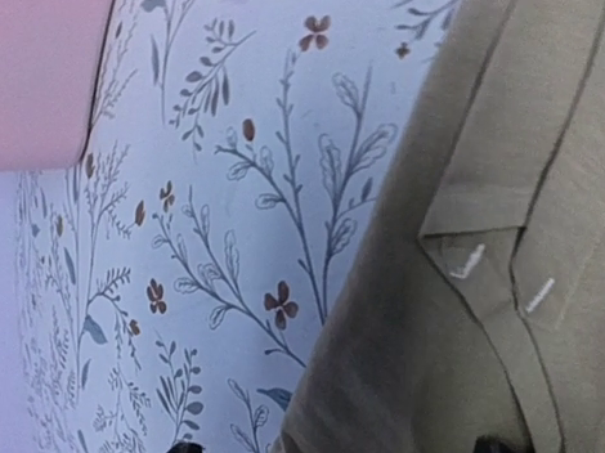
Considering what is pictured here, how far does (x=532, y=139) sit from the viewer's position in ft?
0.24

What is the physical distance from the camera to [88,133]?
0.796ft

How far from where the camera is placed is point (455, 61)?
0.09m

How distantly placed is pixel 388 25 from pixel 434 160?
0.140ft

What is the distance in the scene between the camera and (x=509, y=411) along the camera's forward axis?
0.08m

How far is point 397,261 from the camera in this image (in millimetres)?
97

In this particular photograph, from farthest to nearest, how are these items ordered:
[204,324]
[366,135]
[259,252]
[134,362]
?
[134,362], [204,324], [259,252], [366,135]

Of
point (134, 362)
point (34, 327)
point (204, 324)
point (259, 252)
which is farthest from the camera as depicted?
point (34, 327)

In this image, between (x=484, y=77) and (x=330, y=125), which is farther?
(x=330, y=125)

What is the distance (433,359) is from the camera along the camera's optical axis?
91 millimetres

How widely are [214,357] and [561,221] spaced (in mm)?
130

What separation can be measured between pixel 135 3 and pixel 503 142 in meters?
0.21

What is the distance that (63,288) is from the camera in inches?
11.23

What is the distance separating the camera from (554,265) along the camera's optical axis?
2.84 inches

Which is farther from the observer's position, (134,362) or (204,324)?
(134,362)

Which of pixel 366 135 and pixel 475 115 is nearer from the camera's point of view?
pixel 475 115

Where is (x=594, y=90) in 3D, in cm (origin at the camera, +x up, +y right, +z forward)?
(2.6, 5.3, 6.5)

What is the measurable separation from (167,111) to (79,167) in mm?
114

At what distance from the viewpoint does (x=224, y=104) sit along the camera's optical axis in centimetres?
15.1

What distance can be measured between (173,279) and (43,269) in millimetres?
222

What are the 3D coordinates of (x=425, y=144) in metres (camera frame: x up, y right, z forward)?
(0.018, 0.026, 0.092)

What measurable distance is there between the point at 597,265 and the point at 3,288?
0.52 metres

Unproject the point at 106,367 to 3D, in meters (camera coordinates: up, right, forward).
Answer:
(-0.083, -0.119, 0.237)
